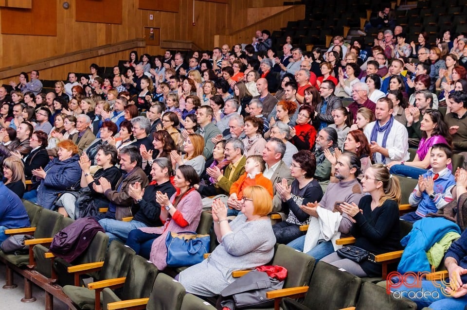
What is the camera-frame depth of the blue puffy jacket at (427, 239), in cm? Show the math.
Edge pixels: (445, 218), (400, 273)
Physical size across the line of sight ≈ 35.1 cm
Size in the image = √((445 - 400)² + (273 - 218)²) = 71 px
Focal length ≈ 550 px
Distance from the camera = focal length · physical size / size in the image = 550 · 35.1 / 71 = 271.9 cm
